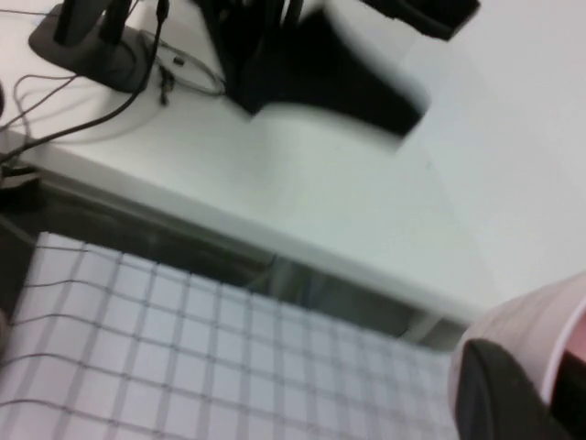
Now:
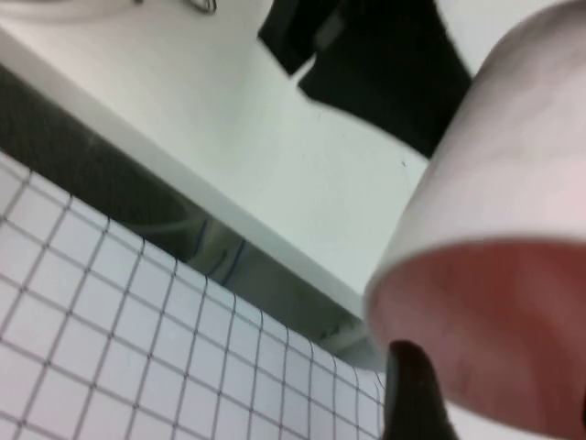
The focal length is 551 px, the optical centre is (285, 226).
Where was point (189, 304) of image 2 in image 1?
[268, 326]
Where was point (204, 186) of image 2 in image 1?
[256, 230]
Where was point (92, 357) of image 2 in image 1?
[201, 378]
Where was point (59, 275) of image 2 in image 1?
[161, 322]
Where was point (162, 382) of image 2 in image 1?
[262, 389]
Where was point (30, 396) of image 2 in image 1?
[163, 414]
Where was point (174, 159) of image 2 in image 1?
[226, 215]
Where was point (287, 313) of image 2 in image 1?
[359, 323]
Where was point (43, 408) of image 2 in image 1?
[174, 421]
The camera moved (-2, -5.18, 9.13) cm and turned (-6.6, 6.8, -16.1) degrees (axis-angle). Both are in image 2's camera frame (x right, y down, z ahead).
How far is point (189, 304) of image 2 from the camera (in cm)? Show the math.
Same point in image 1: (268, 326)
Lens distortion: small
Corrected for the turn = (268, 326) rotated by (6.6, -6.8, 16.1) degrees = (185, 245)
Parallax in y = 245 - 304 = -59 px
Pixels from centre = 245 - 226 = 19 px
Depth = (focal length * move down - pixels from centre * move ahead) / parallax = (551 * (-5.18) - 19 * 9.13) / (-59) = (-2854.18 - 173.47) / (-59) = -3027.65 / (-59) = 51.3 cm
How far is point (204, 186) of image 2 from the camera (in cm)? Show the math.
Same point in image 1: (256, 230)
Lens distortion: small
Corrected for the turn = (256, 230) rotated by (6.6, -6.8, 16.1) degrees = (199, 149)
Parallax in y = 149 - 186 = -37 px
Pixels from centre = 149 - 226 = -77 px
Depth = (focal length * move down - pixels from centre * move ahead) / parallax = (551 * (-5.18) - (-77) * 9.13) / (-37) = (-2854.18 - (-703.01)) / (-37) = -2151.17 / (-37) = 58.1 cm
